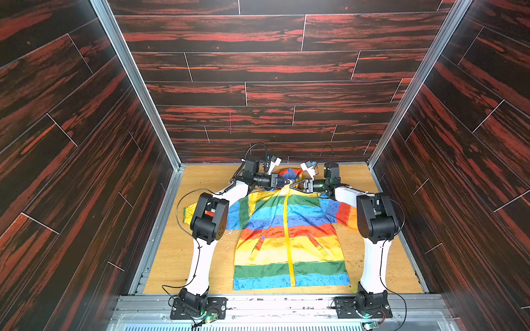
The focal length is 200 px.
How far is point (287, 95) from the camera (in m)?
0.908
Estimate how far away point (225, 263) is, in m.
0.863
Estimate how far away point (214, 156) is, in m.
1.226
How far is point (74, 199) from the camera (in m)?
0.599
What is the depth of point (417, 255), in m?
0.894
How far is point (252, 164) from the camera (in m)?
0.818
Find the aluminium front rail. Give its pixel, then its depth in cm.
(129, 313), 74.4 cm
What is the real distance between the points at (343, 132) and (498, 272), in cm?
76.3
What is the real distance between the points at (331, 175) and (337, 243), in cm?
31.1
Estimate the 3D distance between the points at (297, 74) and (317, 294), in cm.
89.4
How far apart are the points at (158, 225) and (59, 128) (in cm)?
59.2
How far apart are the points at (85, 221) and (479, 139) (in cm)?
124.1
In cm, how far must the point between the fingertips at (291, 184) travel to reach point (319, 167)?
14.5
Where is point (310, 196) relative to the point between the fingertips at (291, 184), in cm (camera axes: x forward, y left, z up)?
10.3, -11.1, -6.3
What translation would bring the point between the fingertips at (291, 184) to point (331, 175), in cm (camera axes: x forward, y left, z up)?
-7.2, -16.1, 3.7
